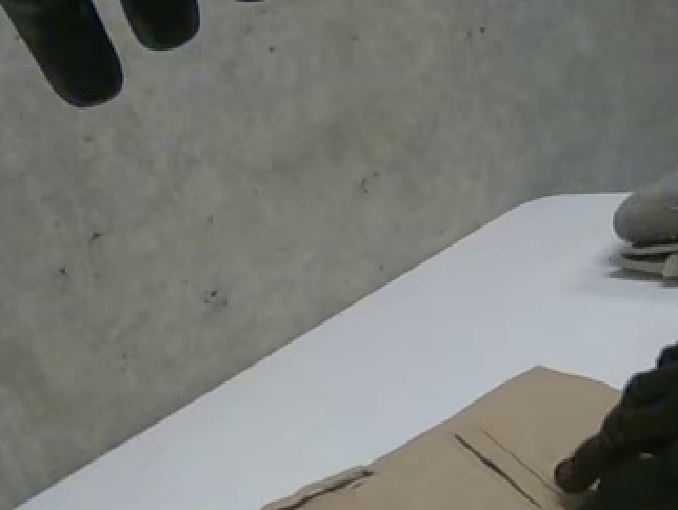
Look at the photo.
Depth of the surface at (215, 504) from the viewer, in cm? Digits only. 54.8
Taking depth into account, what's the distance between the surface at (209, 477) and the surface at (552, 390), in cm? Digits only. 26.8
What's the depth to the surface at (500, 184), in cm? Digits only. 98.2
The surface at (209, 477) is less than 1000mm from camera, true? yep
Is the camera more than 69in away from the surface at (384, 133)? nope
